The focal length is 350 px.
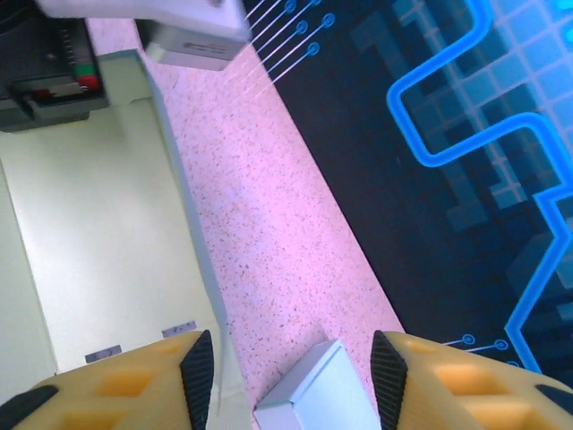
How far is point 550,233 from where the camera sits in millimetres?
447

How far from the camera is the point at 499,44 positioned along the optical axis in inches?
16.57

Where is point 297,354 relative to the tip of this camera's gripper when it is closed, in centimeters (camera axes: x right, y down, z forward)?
(0.9, 10.8, 27.4)

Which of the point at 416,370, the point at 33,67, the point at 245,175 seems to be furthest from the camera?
the point at 245,175

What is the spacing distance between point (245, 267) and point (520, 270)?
38.0cm

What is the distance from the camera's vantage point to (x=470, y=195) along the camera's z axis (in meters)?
0.480

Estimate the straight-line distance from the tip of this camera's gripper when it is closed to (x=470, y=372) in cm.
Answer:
4.3

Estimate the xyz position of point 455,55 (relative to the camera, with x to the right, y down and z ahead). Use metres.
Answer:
(0.214, -0.208, 0.445)

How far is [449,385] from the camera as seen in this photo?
70 mm

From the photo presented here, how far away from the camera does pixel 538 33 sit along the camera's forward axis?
0.402 meters

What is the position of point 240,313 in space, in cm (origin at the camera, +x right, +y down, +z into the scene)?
(-4.5, 9.0, 33.1)

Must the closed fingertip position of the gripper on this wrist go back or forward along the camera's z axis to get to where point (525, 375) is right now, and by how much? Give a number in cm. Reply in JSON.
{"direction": "back", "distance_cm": 2.8}

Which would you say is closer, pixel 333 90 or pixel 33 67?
pixel 33 67

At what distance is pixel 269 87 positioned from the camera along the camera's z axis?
554 millimetres

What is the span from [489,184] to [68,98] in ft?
1.602

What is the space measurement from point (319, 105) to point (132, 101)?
1.260ft

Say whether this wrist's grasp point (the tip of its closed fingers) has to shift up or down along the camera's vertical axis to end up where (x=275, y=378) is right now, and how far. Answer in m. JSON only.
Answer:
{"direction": "down", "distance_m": 0.117}

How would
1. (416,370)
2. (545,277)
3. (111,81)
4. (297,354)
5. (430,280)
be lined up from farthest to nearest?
(430,280), (545,277), (297,354), (111,81), (416,370)

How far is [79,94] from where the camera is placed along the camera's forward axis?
0.402 ft

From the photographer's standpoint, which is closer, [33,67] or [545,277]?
[33,67]

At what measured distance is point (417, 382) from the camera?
64 millimetres

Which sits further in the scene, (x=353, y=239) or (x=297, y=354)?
(x=353, y=239)

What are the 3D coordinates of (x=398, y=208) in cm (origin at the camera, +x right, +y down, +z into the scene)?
(16.8, -1.6, 53.1)

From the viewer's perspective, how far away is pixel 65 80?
0.112m

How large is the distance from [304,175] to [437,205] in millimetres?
197

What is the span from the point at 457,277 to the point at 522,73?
0.925 ft

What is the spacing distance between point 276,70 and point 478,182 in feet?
1.141
